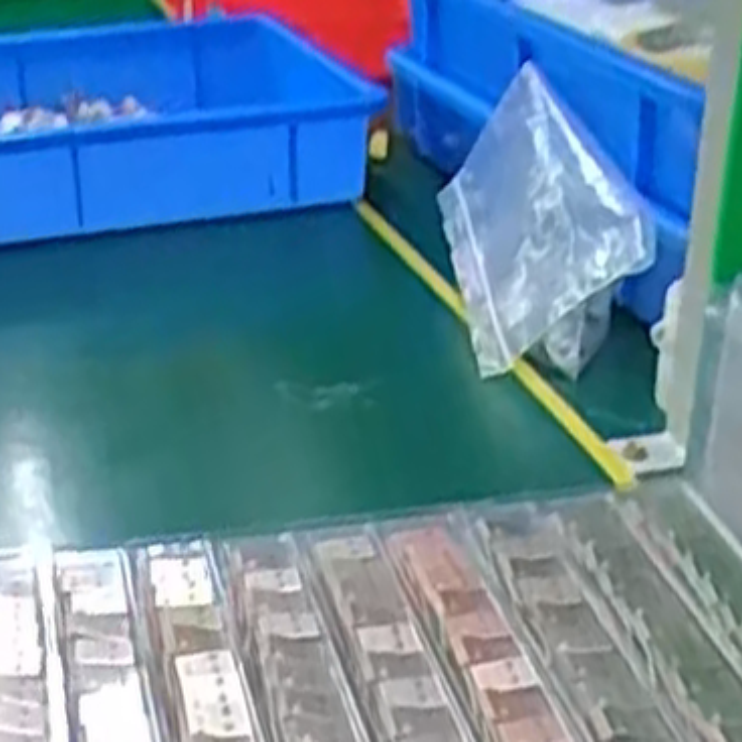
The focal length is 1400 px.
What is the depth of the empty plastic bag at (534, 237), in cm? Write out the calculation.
Endpoints: (530, 60), (530, 349)
Real size ≈ 15.7 cm
Size in pixels = 349 - 60 = 289 px
Distance from the camera = focal length × real size / size in pixels = 1400 × 15.7 / 289 = 76.1 cm
